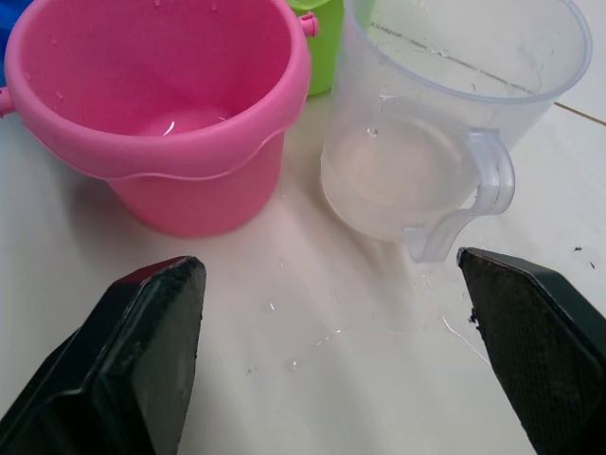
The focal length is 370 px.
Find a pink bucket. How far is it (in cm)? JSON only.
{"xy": [184, 114], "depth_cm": 21.2}
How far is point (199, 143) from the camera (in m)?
0.12
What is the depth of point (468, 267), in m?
0.10
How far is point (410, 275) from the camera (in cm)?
18.4
